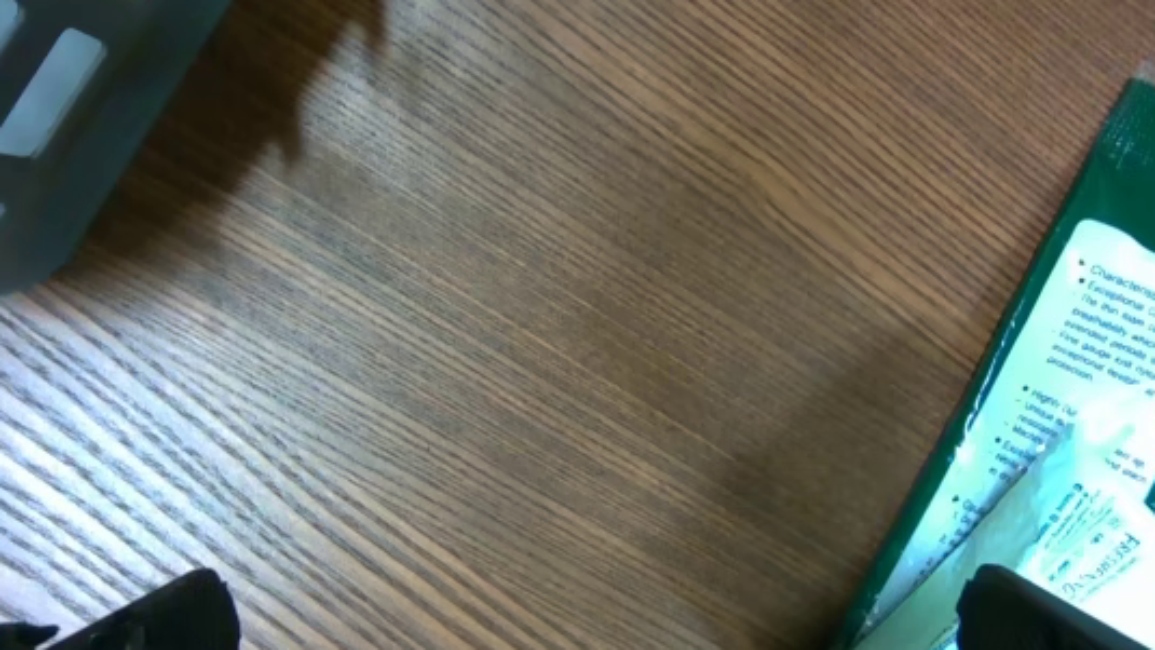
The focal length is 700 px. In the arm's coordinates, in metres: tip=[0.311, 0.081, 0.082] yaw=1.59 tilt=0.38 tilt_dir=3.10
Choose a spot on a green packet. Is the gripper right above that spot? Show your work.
Green packet: pixel (1149, 307)
Spot straight below the gripper: (590, 459)
Error right in the image ≈ 0.142 m
Error up in the image ≈ 0.042 m
Image right, in the arm's axes = (cos(yaw), sin(yaw)) = (cos(1.59), sin(1.59)) = (-0.019, 1.000)
Image up, in the arm's axes = (-sin(yaw), cos(yaw)) = (-1.000, -0.019)
Move = error right * image right + error up * image up = 0.142 * (-0.019, 1.000) + 0.042 * (-1.000, -0.019) = (-0.045, 0.141) m
Goal = tip + move = (0.311, 0.081) + (-0.045, 0.141) = (0.266, 0.222) m
Length of the move = sqrt((-0.045)^2 + 0.141^2) = 0.148 m
Lined up (within 0.02 m)? 0.148 >= 0.02, so no
